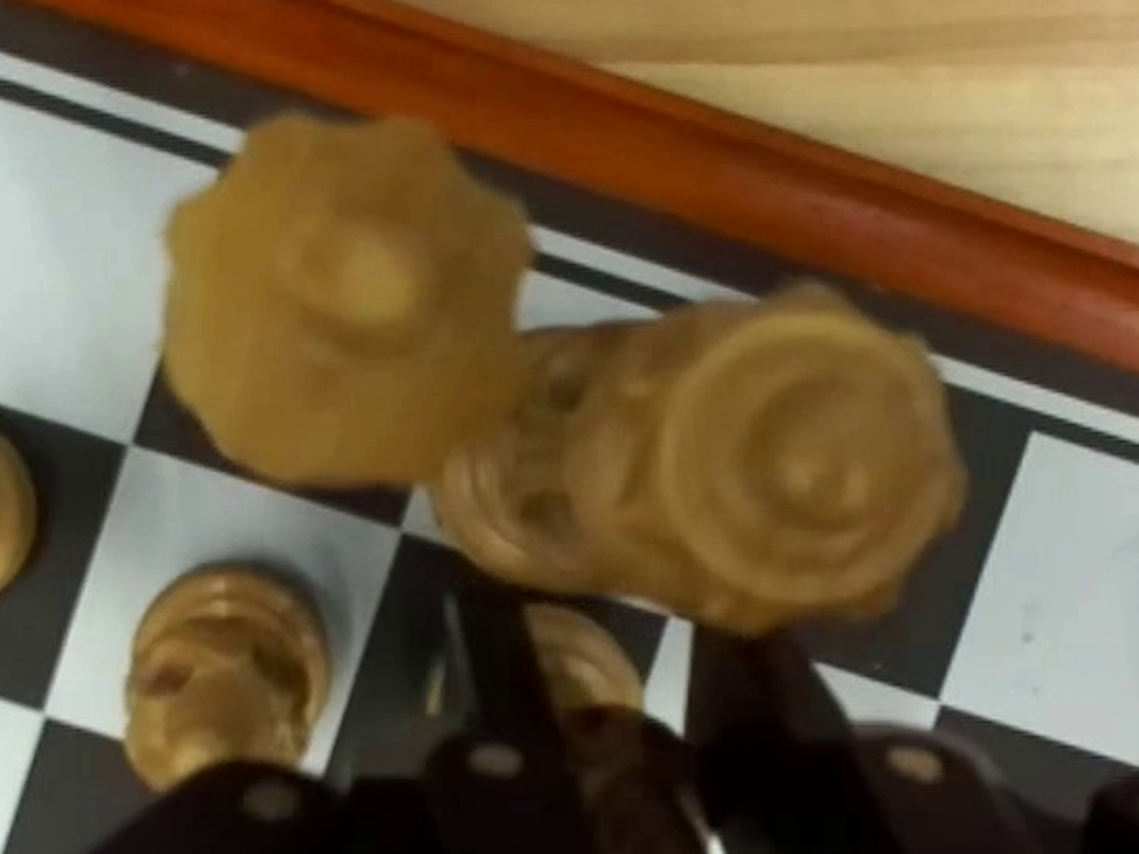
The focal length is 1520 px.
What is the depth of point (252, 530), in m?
0.21
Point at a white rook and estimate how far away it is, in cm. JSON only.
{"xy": [595, 665], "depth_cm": 20.2}
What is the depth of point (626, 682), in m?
0.20
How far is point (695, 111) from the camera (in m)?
0.22
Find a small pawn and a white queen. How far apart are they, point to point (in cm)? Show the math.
Small pawn: at (240, 641), depth ≈ 17.2 cm
White queen: at (728, 451), depth ≈ 11.1 cm
Offset in the image plane ≈ 4.4 cm
Depth offset = 17.2 - 11.1 = 6.1 cm
Straight-line distance = √(offset in the image plane² + depth offset²) = √(4.4² + 6.1²) = 7.5 cm
